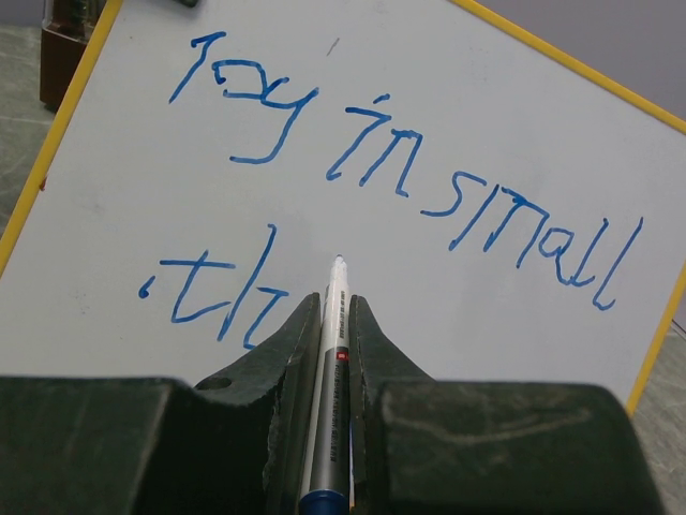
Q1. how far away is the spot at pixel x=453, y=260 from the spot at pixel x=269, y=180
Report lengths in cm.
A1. 10.7

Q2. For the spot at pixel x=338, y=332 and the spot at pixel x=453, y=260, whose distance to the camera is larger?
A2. spot at pixel x=453, y=260

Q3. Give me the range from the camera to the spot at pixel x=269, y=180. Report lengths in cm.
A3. 21.3

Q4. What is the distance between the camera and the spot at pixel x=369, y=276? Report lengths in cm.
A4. 22.3

